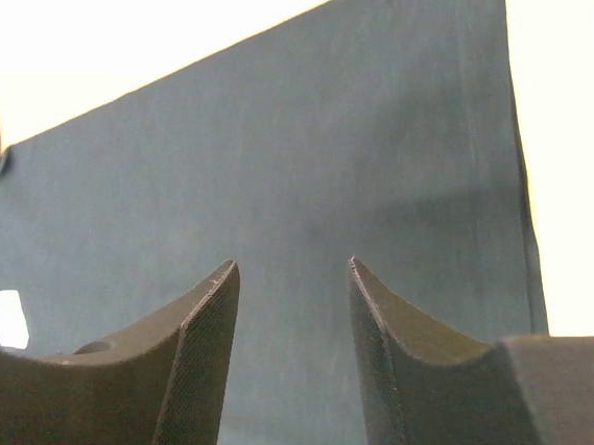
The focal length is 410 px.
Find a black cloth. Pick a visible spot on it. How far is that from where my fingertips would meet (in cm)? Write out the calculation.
Where the fingertips would meet: pixel (290, 269), depth ≈ 14.9 cm
Black cloth: pixel (350, 131), depth ≈ 20.4 cm
Forward = object depth − fingertip depth = 20.4 − 14.9 = 5.5 cm
Right of the fingertips ≈ 2.7 cm
Down from the fingertips ≈ -6.1 cm
Straight-line distance = √(forward² + right² + down²) = √(5.5² + 2.7² + (-6.1)²) = 8.6 cm
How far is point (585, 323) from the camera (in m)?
0.171
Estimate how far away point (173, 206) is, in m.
0.270
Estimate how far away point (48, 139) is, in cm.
32.2
